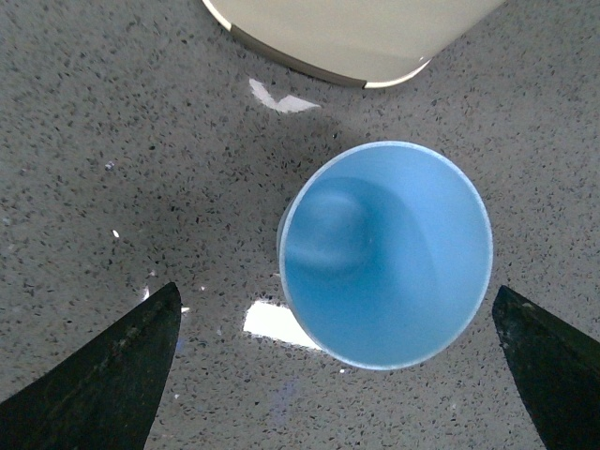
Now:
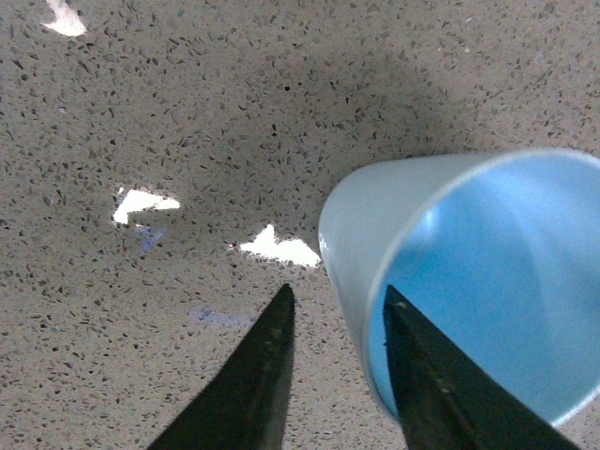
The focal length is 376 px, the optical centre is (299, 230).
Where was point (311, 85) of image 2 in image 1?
[557, 164]
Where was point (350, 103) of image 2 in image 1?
[577, 175]
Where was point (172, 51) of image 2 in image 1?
[487, 144]
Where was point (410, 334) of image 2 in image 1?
on the gripper
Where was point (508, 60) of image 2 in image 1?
out of view
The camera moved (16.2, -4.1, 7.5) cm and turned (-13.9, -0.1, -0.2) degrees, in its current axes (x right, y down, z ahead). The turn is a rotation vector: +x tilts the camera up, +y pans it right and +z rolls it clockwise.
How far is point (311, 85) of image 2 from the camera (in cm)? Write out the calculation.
In image 1: (557, 164)
Lens distortion: small
Without the rotation = (557, 164) rotated by (13.9, 0.1, 0.2) degrees = (578, 65)
Shift in x = 578 - 311 = 267 px
Pixels from centre = 578 - 299 = 279 px
Depth = (focal length * move right - pixels from centre * move ahead) / shift = (376 * 16.2 - 279 * 7.5) / 267 = (6091.2 - 2092.5) / 267 = 3998.7 / 267 = 15.0 cm
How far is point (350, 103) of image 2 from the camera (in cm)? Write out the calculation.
In image 1: (577, 175)
Lens distortion: small
Without the rotation = (577, 175) rotated by (13.9, 0.1, 0.2) degrees = (598, 77)
Shift in x = 598 - 350 = 248 px
Pixels from centre = 598 - 299 = 299 px
Depth = (focal length * move right - pixels from centre * move ahead) / shift = (376 * 16.2 - 299 * 7.5) / 248 = (6091.2 - 2242.5) / 248 = 3848.7 / 248 = 15.5 cm
